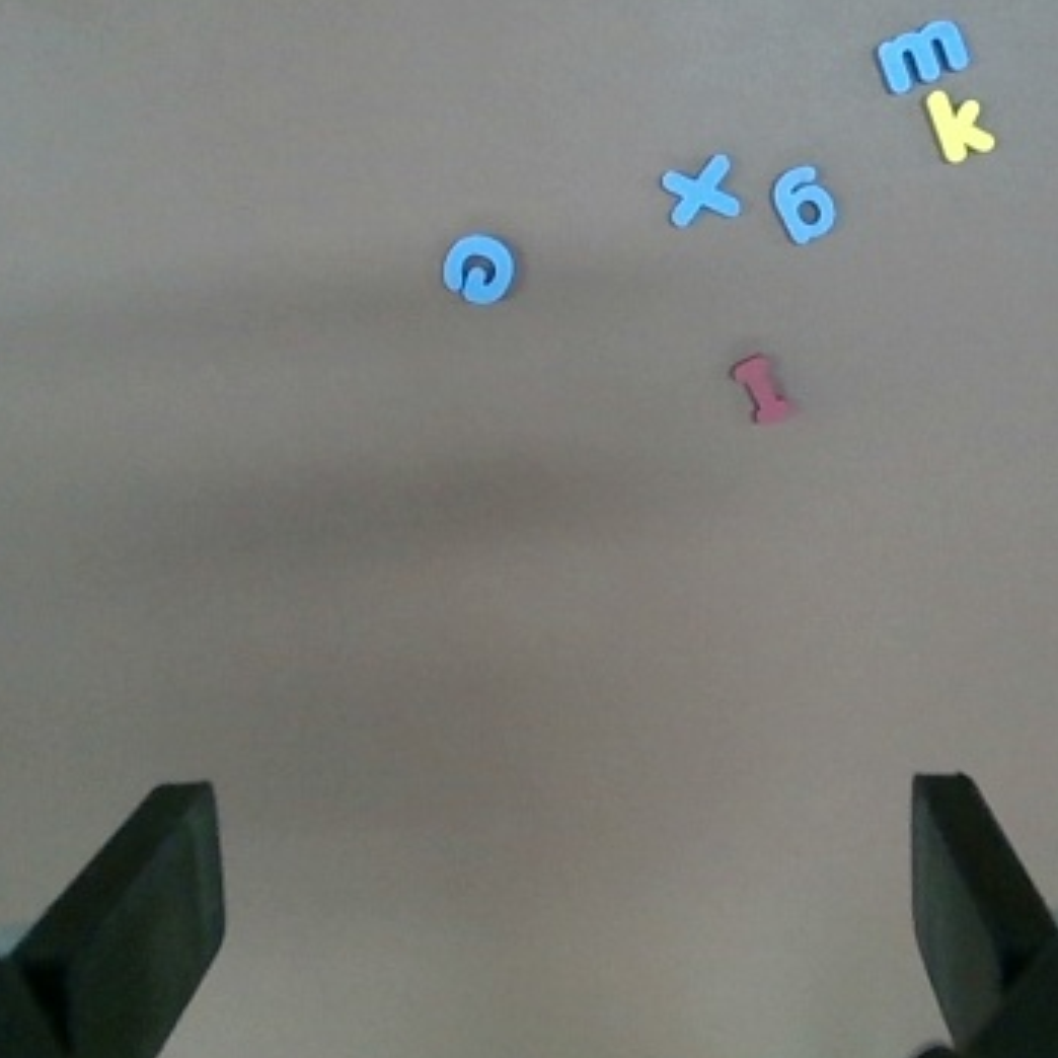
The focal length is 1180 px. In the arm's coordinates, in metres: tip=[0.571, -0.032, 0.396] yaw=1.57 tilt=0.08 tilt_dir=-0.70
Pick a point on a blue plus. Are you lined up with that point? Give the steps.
Blue plus: pixel (694, 193)
Spot straight below the gripper: (658, 343)
Error right in the picture ≈ 0.018 m
Error up in the picture ≈ 0.070 m
Picture right, in the arm's axes = (cos(yaw), sin(yaw)) = (cos(1.57), sin(1.57)) = (0.001, 1.000)
Picture up, in the arm's axes = (-sin(yaw), cos(yaw)) = (-1.000, 0.001)
Move = error right * picture right + error up * picture up = 0.018 * (0.001, 1.000) + 0.070 * (-1.000, 0.001) = (-0.070, 0.018) m
Goal = tip + move = (0.571, -0.032) + (-0.070, 0.018) = (0.501, -0.014) m
Distance to move = sqrt((-0.070)^2 + 0.018^2) = 0.072 m
Lined up (within 0.02 m)? 0.072 >= 0.02, so no
